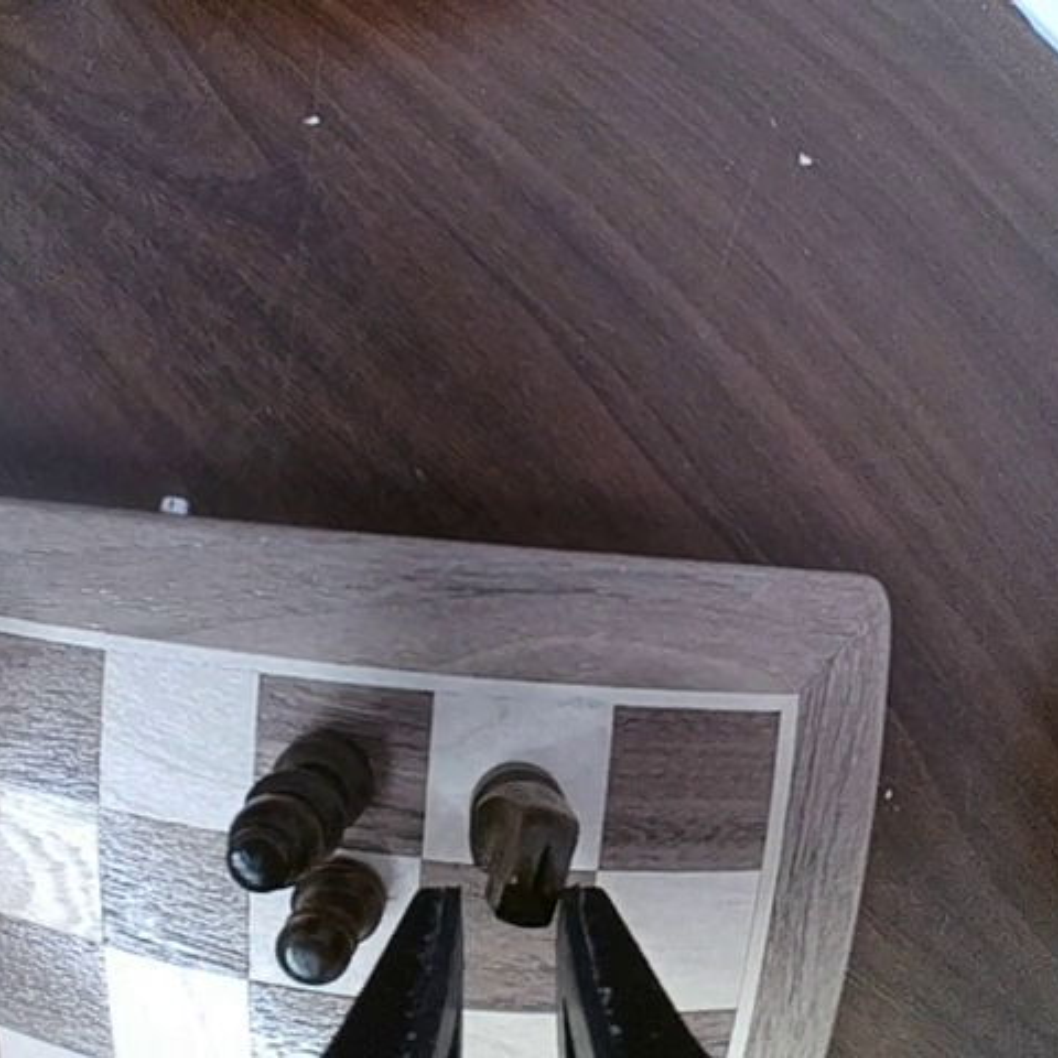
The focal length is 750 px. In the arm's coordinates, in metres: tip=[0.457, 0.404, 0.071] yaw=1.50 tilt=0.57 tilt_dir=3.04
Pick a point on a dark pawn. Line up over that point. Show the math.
Dark pawn: pixel (338, 902)
Going straight down, the gripper lands at: (510, 923)
Gap right in the picture ≈ -0.027 m
Gap up in the picture ≈ -0.003 m
Picture right, in the arm's axes = (cos(yaw), sin(yaw)) = (cos(1.50), sin(1.50)) = (0.071, 0.997)
Picture up, in the arm's axes = (-sin(yaw), cos(yaw)) = (-0.997, 0.071)
Move = gap right · picture right + gap up · picture up = -0.027 · (0.071, 0.997) + (-0.003) · (-0.997, 0.071) = (0.001, -0.027) m
New position = tip + move = (0.457, 0.404) + (0.001, -0.027) = (0.458, 0.377) m
Length of the move = √(0.001² + (-0.027)²) = 0.027 m
Lined up to begin with (within 0.02 m)? 0.027 ≥ 0.02, so no
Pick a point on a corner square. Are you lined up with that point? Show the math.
Corner square: pixel (691, 770)
Going straight down, the gripper lands at: (510, 923)
Gap right in the picture ≈ 0.032 m
Gap up in the picture ≈ 0.015 m
Picture right, in the arm's axes = (cos(yaw), sin(yaw)) = (cos(1.50), sin(1.50)) = (0.071, 0.997)
Picture up, in the arm's axes = (-sin(yaw), cos(yaw)) = (-0.997, 0.071)
Move = gap right · picture right + gap up · picture up = 0.032 · (0.071, 0.997) + 0.015 · (-0.997, 0.071) = (-0.013, 0.033) m
New position = tip + move = (0.457, 0.404) + (-0.013, 0.033) = (0.444, 0.437) m
Length of the move = √((-0.013)² + 0.033²) = 0.035 m
Lined up (within 0.02 m)? 0.035 ≥ 0.02, so no
